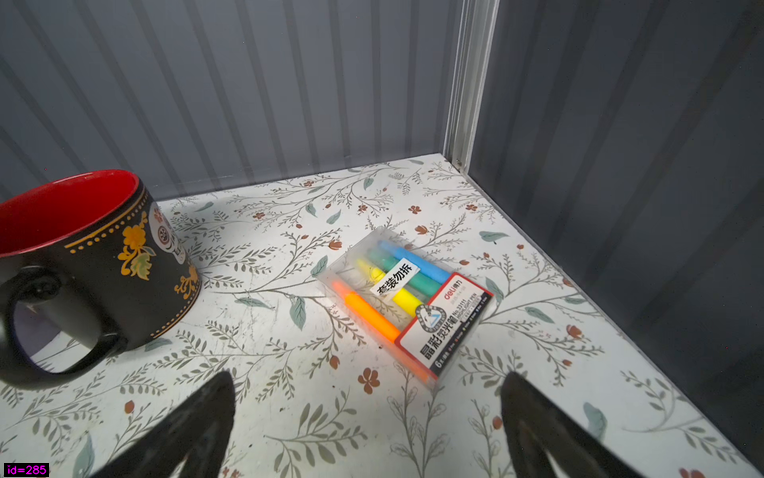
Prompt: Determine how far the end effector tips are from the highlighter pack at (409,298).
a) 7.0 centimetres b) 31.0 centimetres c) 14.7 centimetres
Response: c)

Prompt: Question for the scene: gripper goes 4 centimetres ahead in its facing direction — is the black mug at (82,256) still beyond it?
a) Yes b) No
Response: a)

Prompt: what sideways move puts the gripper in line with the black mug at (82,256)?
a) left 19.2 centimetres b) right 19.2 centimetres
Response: a)

